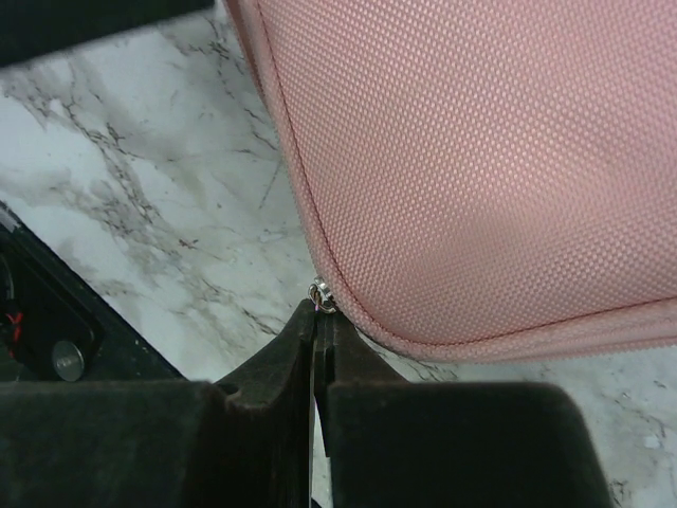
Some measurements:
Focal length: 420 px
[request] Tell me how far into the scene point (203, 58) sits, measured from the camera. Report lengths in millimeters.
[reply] It's roughly 236 mm from the lens.
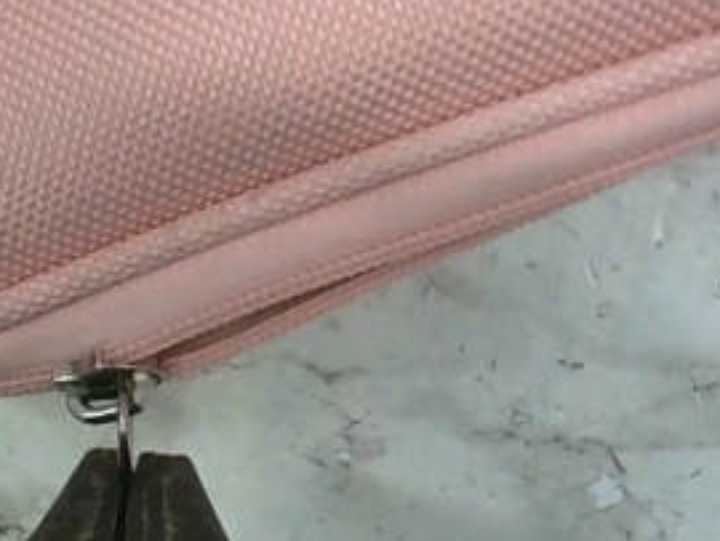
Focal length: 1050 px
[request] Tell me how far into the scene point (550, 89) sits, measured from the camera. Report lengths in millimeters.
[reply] It's roughly 121 mm from the lens.
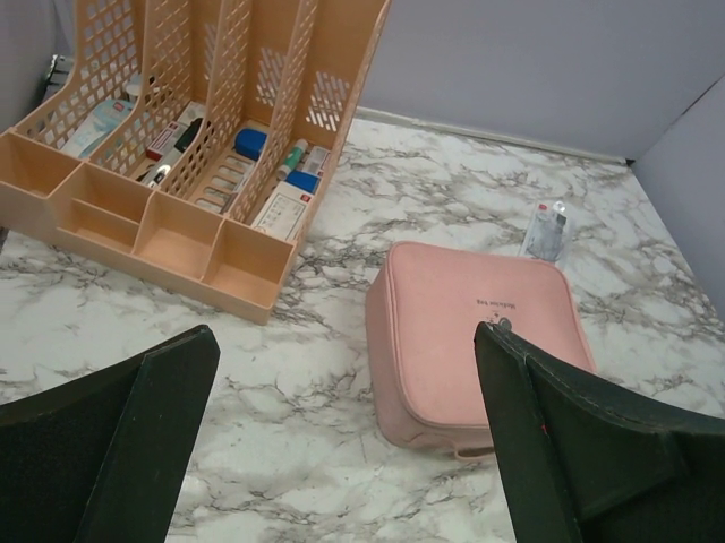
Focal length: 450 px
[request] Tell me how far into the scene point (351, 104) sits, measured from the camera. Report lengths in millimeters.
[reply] It's roughly 519 mm from the lens.
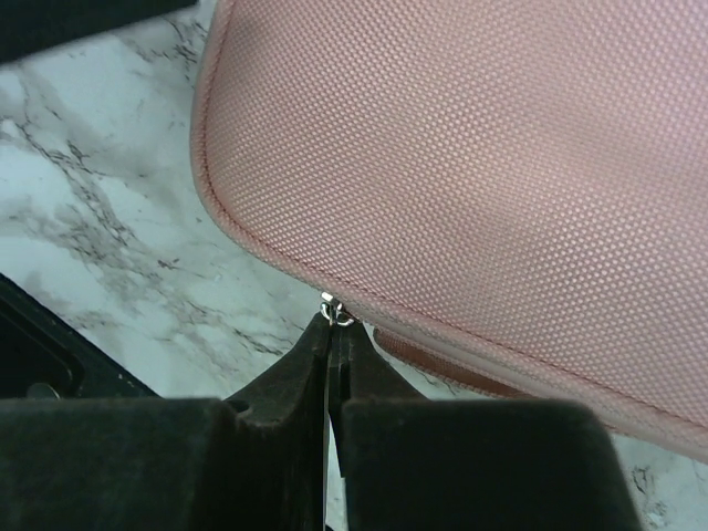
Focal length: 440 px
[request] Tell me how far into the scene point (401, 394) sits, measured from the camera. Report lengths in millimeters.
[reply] It's roughly 80 mm from the lens.
